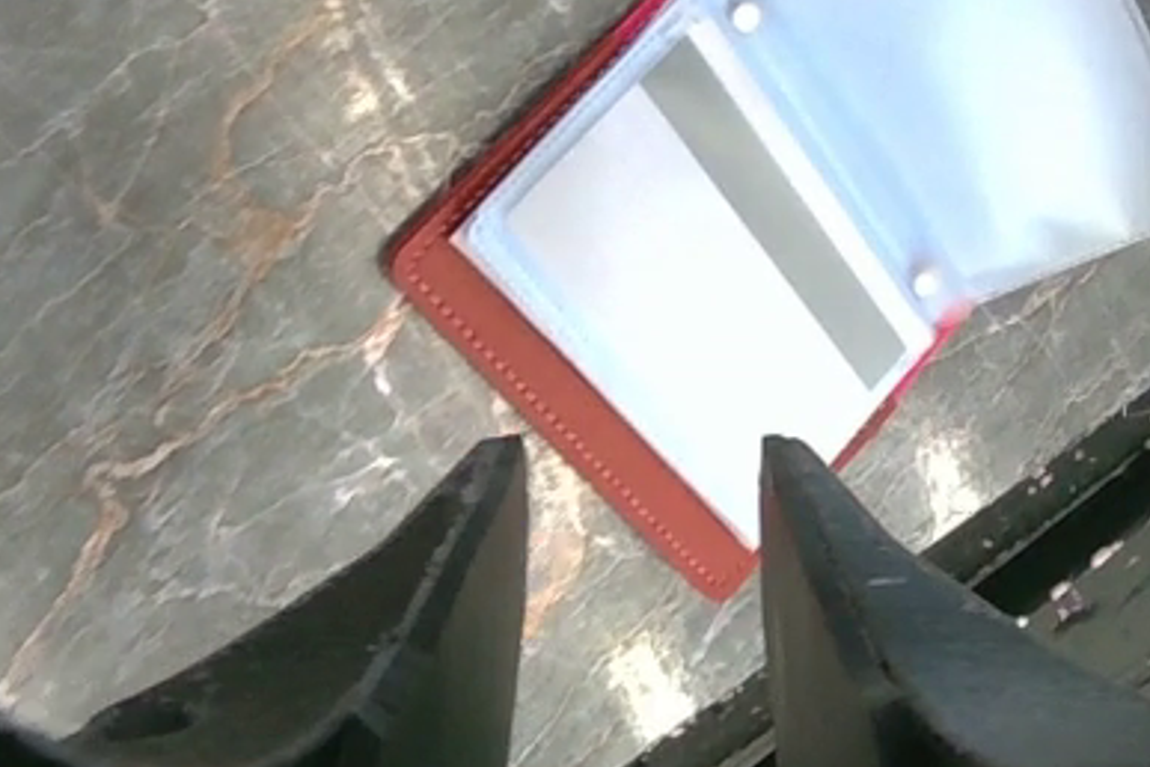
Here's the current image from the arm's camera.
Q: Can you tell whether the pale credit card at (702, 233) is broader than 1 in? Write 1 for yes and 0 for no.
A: 1
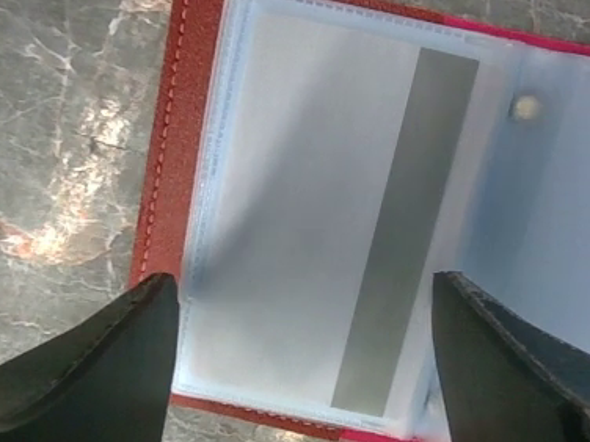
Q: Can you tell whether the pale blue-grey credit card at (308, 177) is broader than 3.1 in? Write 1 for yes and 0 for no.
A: 0
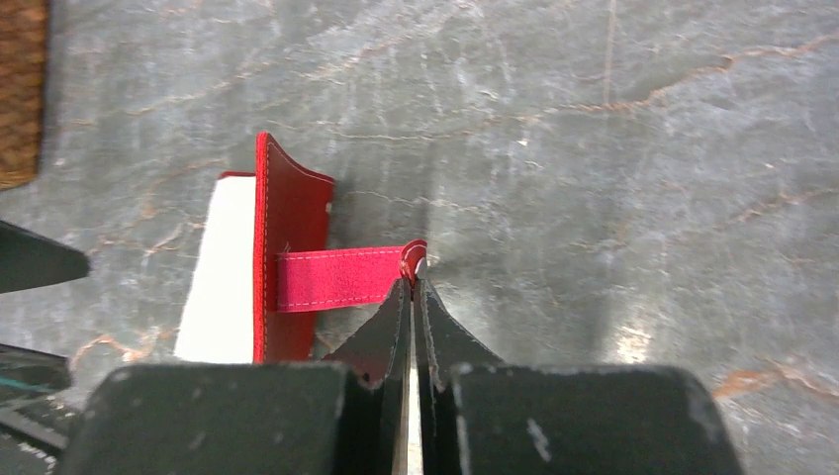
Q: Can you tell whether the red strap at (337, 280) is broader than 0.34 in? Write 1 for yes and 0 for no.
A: 1
